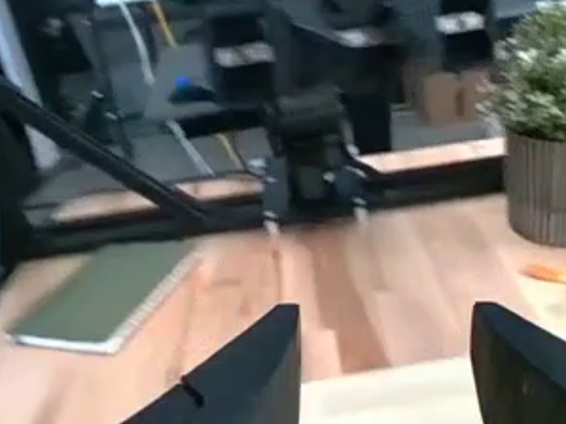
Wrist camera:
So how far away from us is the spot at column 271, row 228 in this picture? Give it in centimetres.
79.3 centimetres
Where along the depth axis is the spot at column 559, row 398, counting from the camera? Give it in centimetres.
6.9 centimetres
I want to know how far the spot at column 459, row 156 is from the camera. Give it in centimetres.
90.6 centimetres
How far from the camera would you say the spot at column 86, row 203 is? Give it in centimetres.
95.9 centimetres
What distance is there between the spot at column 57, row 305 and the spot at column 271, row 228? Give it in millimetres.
267 millimetres
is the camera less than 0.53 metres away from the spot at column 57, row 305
no
